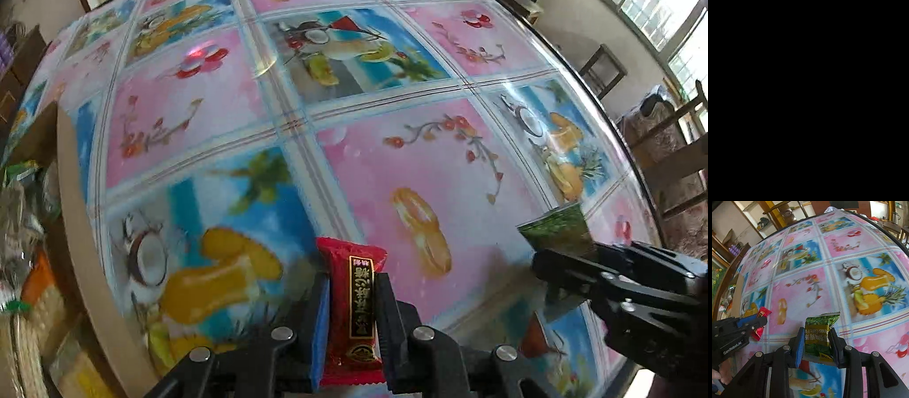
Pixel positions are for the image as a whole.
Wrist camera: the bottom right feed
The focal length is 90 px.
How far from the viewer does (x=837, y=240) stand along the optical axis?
212mm

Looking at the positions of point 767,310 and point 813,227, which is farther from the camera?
point 813,227

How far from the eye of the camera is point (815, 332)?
10.2 cm

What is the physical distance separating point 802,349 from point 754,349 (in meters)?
0.155

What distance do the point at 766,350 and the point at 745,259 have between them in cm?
58.3

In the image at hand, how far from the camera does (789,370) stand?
0.120 meters

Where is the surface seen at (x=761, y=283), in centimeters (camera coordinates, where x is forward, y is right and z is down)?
(24.4, -14.4, -4.7)

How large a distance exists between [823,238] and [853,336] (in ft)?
0.889

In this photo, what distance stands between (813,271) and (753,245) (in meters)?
1.843

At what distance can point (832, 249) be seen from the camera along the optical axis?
20.0cm

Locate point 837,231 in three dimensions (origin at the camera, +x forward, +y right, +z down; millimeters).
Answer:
(234, 83, -225)

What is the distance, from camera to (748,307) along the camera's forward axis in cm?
22.7

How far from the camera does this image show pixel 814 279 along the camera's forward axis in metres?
0.179

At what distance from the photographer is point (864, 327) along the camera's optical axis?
0.365 feet

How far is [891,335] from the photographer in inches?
3.49

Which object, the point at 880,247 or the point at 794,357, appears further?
the point at 880,247

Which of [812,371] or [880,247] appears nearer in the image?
[812,371]
